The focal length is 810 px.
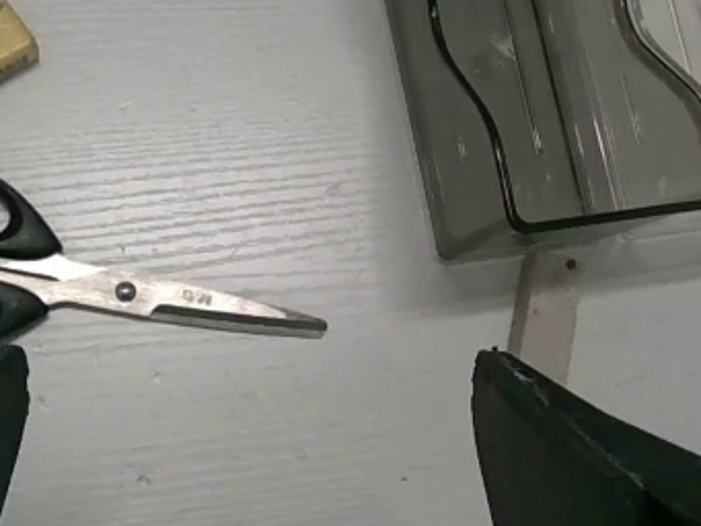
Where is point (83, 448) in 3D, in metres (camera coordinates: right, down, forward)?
(-0.088, 0.061, 0.256)

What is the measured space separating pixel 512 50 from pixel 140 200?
163 millimetres

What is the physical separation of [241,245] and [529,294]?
0.11 meters

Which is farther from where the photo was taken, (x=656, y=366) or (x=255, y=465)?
(x=656, y=366)

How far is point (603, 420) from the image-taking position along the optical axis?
0.11 m

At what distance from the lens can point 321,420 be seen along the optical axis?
0.927ft

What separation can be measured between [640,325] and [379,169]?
0.398ft

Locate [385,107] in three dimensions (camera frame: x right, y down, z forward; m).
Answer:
(0.013, -0.059, 0.313)

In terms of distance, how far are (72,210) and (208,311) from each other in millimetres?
58

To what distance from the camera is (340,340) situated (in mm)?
290

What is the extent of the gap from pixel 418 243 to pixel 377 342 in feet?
0.14

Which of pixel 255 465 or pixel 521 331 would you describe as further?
pixel 521 331

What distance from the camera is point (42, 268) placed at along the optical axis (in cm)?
26.2

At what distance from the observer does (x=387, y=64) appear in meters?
0.32

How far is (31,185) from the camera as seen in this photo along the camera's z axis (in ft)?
0.88

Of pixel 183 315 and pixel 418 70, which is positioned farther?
pixel 418 70

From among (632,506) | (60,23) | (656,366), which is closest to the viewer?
(632,506)

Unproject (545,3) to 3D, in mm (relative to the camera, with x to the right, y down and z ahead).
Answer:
(80, -107, 343)

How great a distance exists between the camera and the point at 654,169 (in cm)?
31.0

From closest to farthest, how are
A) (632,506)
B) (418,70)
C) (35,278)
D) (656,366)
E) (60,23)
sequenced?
(632,506)
(35,278)
(60,23)
(418,70)
(656,366)

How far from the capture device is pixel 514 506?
0.12 metres

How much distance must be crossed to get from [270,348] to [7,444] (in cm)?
15.0

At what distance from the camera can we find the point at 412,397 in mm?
294
